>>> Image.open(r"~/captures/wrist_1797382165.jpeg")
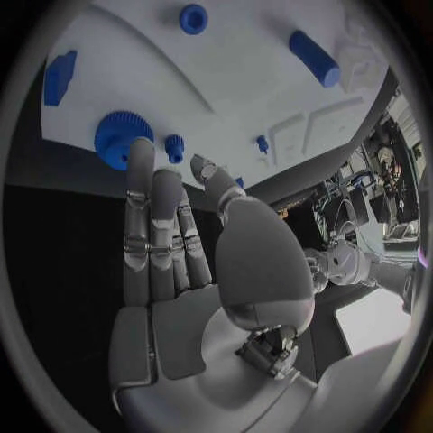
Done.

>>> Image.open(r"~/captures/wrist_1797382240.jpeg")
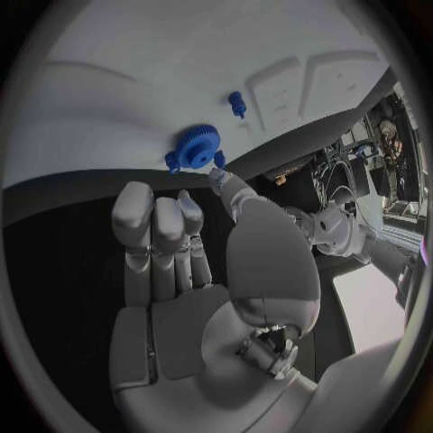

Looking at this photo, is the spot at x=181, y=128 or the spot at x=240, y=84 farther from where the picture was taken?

the spot at x=181, y=128

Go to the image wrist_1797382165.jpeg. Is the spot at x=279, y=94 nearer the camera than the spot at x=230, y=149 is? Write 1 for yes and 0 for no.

1

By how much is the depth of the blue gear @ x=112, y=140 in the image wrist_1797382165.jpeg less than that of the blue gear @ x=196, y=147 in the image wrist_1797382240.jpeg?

2.3 inches

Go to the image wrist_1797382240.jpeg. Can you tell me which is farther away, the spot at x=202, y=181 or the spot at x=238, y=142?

the spot at x=202, y=181

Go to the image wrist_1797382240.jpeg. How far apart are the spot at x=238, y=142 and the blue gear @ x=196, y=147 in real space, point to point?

3.7 inches

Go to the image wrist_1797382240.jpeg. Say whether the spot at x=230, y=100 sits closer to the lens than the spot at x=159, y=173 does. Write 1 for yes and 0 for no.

1

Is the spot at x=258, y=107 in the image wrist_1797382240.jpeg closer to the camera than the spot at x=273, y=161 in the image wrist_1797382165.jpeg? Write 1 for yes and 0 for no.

1

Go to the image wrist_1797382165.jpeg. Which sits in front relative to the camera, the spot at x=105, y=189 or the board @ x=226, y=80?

the board @ x=226, y=80

